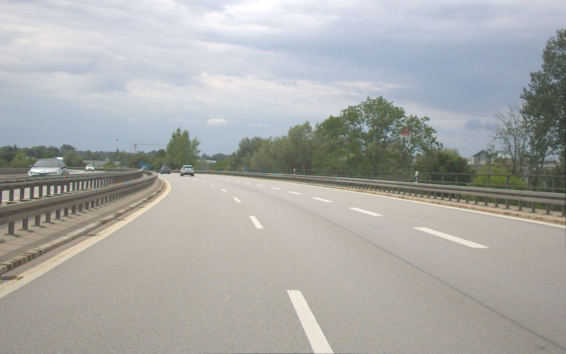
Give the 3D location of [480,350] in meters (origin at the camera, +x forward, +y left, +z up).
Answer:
(8.40, -1.66, -1.46)

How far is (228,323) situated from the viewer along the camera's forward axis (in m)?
9.73

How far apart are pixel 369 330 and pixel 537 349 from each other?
5.14 feet

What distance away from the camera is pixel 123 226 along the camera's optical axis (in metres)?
24.4

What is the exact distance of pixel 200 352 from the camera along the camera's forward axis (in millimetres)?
8161

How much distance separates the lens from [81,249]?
58.3 ft

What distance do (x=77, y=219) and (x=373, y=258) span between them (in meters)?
9.69

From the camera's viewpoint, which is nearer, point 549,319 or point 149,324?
point 149,324

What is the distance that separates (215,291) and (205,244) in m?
7.10

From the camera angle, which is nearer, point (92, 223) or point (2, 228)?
point (2, 228)

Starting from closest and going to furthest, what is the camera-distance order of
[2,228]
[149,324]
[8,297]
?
1. [149,324]
2. [8,297]
3. [2,228]

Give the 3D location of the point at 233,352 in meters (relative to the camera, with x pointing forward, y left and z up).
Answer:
(8.17, 0.39, -1.44)

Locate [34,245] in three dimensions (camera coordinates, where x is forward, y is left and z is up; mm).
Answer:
(16903, 4133, -1205)

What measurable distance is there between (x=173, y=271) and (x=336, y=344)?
6.10 m

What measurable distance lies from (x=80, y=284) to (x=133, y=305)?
1953 millimetres

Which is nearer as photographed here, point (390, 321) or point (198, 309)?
point (390, 321)

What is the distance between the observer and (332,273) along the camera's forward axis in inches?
555

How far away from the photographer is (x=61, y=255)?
16506 mm

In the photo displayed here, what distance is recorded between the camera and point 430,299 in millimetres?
11609

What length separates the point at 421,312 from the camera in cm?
1056

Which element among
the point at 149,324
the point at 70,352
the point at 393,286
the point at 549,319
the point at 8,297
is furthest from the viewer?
the point at 393,286

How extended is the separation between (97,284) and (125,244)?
19.9ft

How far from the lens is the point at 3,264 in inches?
560
